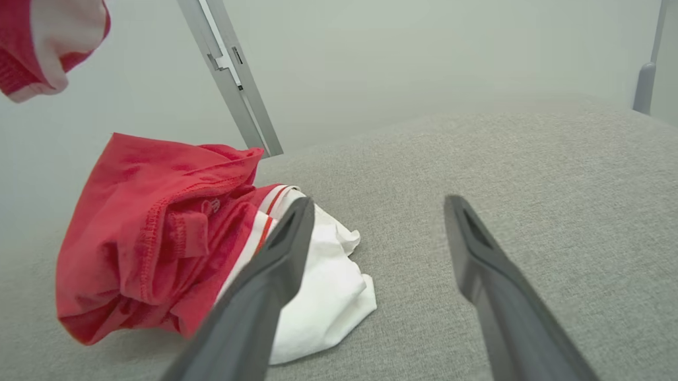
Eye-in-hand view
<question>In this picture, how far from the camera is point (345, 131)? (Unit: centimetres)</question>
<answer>Close to 78.7 cm.</answer>
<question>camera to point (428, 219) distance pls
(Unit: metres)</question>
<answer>0.275 m.</answer>
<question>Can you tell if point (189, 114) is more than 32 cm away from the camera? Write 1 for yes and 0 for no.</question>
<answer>1</answer>
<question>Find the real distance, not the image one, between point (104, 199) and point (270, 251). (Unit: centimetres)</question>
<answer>That's roughly 19.9 cm.</answer>
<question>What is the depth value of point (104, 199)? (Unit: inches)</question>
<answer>9.1 in or so.</answer>
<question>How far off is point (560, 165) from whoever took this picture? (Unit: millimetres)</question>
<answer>About 288 mm.</answer>
